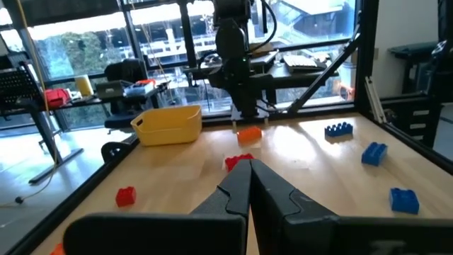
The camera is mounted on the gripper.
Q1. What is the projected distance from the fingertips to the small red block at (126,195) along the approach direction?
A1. 28.5 cm

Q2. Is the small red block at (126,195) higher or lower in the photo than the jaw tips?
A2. lower

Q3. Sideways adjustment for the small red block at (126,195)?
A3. left by 21.4 cm

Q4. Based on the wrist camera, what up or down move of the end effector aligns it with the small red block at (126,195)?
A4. down by 22.1 cm

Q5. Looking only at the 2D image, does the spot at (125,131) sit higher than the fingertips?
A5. yes

